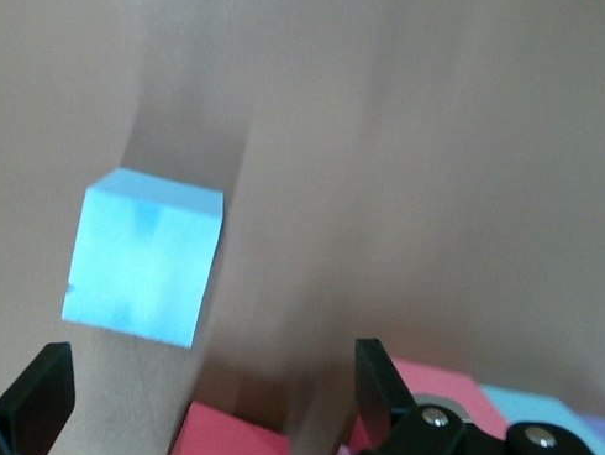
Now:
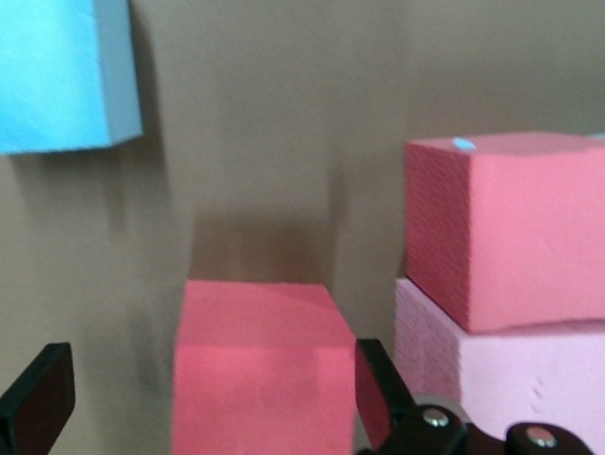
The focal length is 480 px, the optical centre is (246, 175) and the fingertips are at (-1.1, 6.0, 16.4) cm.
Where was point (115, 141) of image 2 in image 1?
[193, 335]
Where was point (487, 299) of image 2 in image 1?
out of view
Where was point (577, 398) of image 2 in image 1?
out of view
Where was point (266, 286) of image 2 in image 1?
[248, 425]
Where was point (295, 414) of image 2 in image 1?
out of view
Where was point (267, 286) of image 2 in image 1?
[249, 426]
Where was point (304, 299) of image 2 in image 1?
[271, 448]
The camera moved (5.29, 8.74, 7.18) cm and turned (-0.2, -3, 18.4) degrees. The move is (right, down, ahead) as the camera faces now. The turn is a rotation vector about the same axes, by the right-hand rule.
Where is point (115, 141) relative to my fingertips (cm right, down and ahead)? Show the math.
Match in image 1: (193, 335)
Lens distortion: small
With the camera's turn undone = (193, 335) rotated by (0.2, 3, -18.4) degrees = (271, 337)
Shift in y = 337 - 141 = 196 px
Pixels from centre = 337 - 175 = 162 px
Depth = (focal length * move down - pixels from centre * move ahead) / shift = (480 * 8.74 - 162 * 7.18) / 196 = (4195.2 - 1163.16) / 196 = 3032.04 / 196 = 15.5 cm
Right of the camera = (x - centre x) * depth / focal length = (115 - 246) * 15.5 / 480 = -4.2 cm
Down from the camera = (y - centre y) * depth / focal length = (141 - 175) * 15.5 / 480 = -1.1 cm
Offset = (right, down, depth) - fingertips = (-4.2, -1.1, 15.5) - (-1.1, 6.0, 16.4) = (-3.1, -7.1, -0.9) cm
If I closed now, would that point be between the fingertips? no
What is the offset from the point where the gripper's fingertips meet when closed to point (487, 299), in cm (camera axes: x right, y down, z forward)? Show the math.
Match in image 1: out of view, so can't triangulate
Depth by eye ≈ 15.6 cm
Right of the camera = (x - centre x) * depth / focal length = (487 - 246) * 15.6 / 480 = 7.8 cm
Down from the camera = (y - centre y) * depth / focal length = (299 - 175) * 15.6 / 480 = 4.0 cm
Offset = (right, down, depth) - fingertips = (7.8, 4.0, 15.6) - (-1.1, 6.0, 16.4) = (8.9, -2.0, -0.8) cm
If I closed now, would that point be between the fingertips? no
